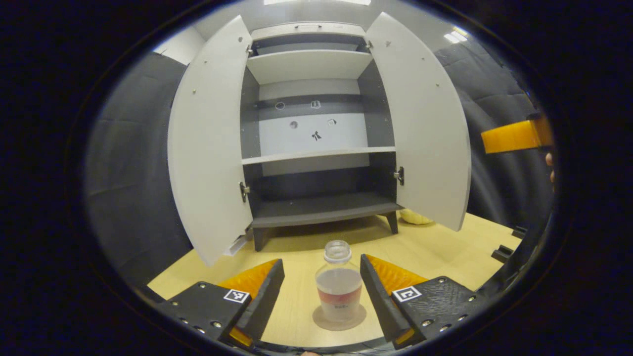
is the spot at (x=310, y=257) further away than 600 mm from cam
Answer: Nope
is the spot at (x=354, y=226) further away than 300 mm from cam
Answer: Yep
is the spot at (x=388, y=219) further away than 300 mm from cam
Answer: Yep
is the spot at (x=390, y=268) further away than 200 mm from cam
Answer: Nope
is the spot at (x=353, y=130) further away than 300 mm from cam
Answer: Yep
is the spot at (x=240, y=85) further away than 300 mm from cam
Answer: Yep
